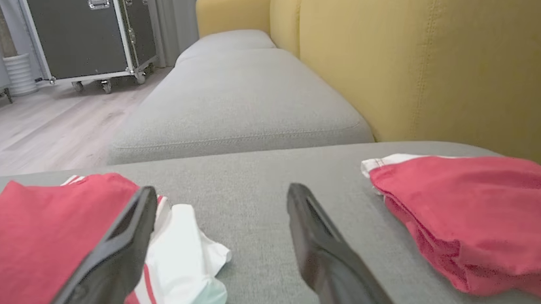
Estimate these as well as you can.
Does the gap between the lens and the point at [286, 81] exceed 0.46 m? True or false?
true

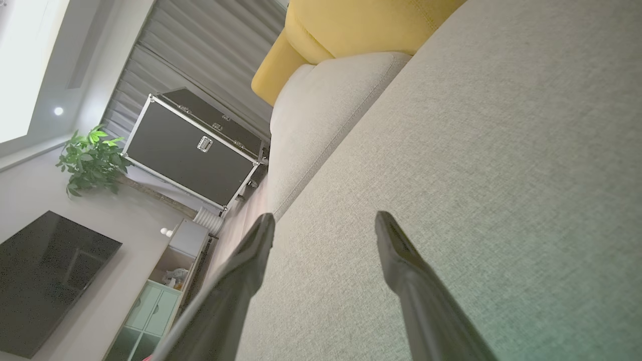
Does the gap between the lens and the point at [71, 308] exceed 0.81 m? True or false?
true

